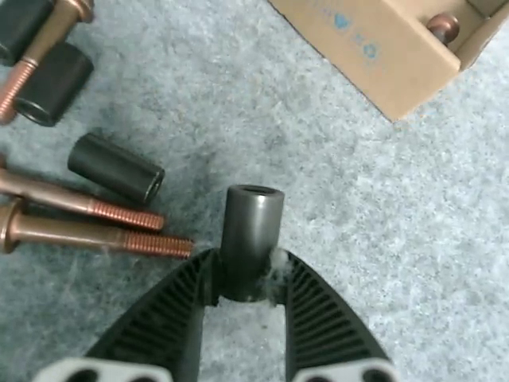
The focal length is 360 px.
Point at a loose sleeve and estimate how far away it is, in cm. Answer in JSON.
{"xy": [117, 167], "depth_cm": 14.0}
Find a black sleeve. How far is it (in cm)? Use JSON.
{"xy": [252, 230], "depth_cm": 11.2}
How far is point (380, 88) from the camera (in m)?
0.20
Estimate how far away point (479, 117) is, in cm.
22.8
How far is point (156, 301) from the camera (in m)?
0.10
